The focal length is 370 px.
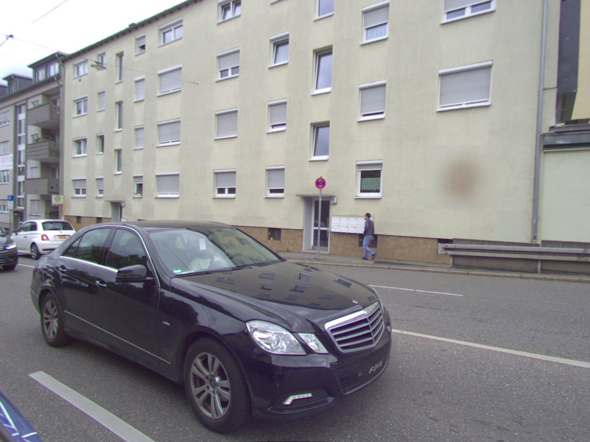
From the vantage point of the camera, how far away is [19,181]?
33.5 metres

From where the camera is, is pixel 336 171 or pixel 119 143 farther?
pixel 119 143

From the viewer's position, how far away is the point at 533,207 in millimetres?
11048

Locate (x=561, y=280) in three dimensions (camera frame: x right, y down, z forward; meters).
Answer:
(6.26, 1.35, 8.71)

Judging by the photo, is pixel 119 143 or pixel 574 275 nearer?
pixel 574 275

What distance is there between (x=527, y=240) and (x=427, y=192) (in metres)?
3.27

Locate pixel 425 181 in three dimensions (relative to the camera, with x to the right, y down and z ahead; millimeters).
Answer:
(4529, -1330, 12788)

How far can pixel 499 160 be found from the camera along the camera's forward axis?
11.5m

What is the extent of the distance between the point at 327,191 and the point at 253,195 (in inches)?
155

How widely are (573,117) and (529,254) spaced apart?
4.68 metres

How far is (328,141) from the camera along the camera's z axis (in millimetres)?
14850

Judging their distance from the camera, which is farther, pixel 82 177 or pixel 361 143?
pixel 82 177

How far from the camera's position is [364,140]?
46.2 feet

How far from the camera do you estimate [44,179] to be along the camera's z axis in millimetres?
27941

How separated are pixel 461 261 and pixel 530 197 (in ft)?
9.74

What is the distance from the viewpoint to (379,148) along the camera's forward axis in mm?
13726

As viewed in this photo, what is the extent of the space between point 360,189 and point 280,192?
3822mm

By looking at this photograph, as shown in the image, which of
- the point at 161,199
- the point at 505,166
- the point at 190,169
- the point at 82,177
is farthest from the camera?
the point at 82,177

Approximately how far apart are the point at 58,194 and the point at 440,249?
2896 cm

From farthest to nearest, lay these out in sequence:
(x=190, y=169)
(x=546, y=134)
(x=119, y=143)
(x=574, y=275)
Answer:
(x=119, y=143)
(x=190, y=169)
(x=546, y=134)
(x=574, y=275)

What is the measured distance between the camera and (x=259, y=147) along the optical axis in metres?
17.1

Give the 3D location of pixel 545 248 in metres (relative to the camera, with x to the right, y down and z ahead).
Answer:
(6.28, 0.66, 9.28)

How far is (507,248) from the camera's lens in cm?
978
